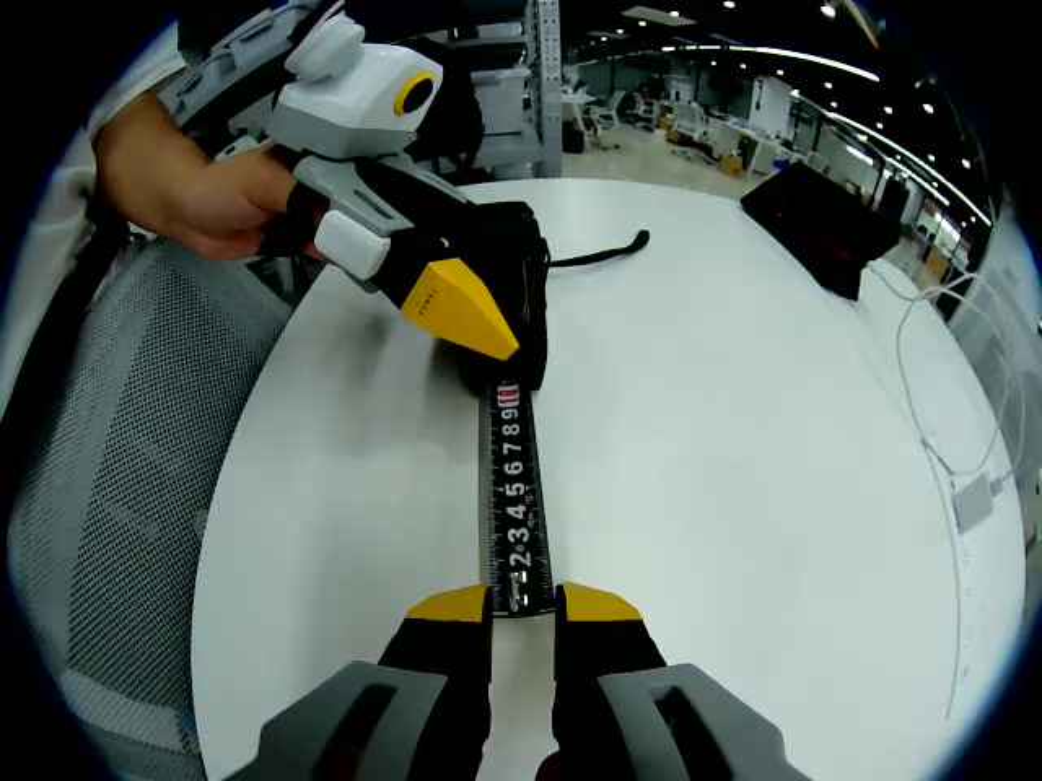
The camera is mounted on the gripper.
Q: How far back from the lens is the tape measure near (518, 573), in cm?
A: Around 11.2 centimetres.
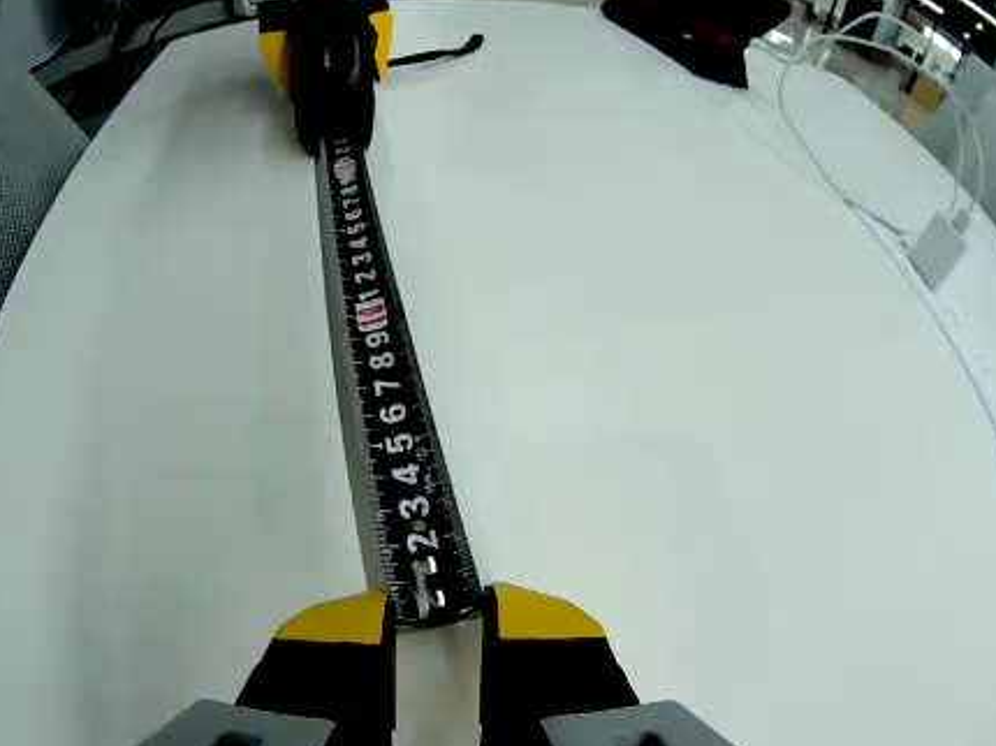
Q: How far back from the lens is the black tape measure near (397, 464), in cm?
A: Around 13.9 centimetres.
